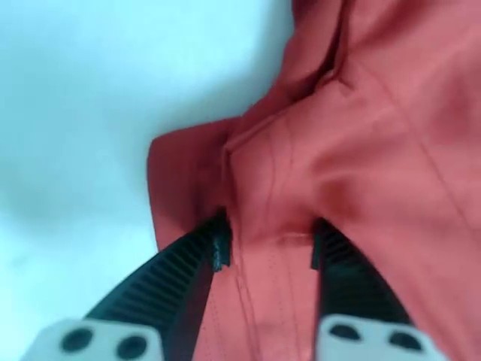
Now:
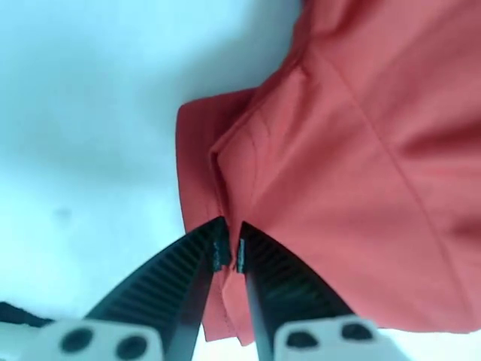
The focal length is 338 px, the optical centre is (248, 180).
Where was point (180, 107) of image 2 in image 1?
[154, 139]
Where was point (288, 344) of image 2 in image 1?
on the gripper
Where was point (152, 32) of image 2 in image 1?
[118, 58]
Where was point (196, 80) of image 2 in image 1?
[170, 111]
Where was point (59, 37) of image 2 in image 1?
[11, 65]
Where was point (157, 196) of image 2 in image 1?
[128, 239]
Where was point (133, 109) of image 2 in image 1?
[98, 143]
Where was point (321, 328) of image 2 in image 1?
on the gripper
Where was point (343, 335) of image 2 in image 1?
on the gripper
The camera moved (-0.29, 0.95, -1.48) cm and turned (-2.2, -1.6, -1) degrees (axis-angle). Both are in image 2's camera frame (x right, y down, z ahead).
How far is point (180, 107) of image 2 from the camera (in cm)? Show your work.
Match in image 1: (154, 139)
Lens distortion: small
Corrected for the turn = (154, 139) rotated by (2.2, 1.6, 1) degrees = (164, 125)
Disparity in y = 125 - 107 = 18 px
Pixels from centre = 125 - 180 = -55 px
Depth = (focal length × move down - pixels from centre × move ahead) / disparity = (338 × 0.95 - (-55) × (-1.48)) / 18 = (321.1 - 81.4) / 18 = 239.7 / 18 = 13.3 cm
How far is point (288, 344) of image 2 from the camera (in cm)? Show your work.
Match in image 1: it moves with the camera, so can't triangulate
Depth ≈ 7.3 cm
